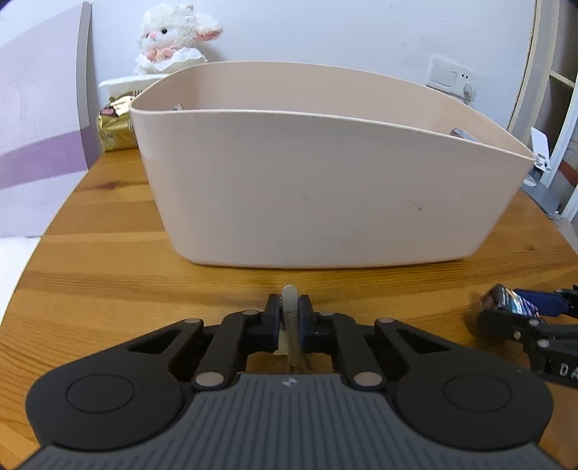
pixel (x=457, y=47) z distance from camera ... 463 mm
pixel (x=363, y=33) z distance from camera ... 449 mm
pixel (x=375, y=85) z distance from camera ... 272 mm
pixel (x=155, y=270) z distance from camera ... 186 mm
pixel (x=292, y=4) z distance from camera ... 395 mm
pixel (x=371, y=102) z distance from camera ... 286 mm
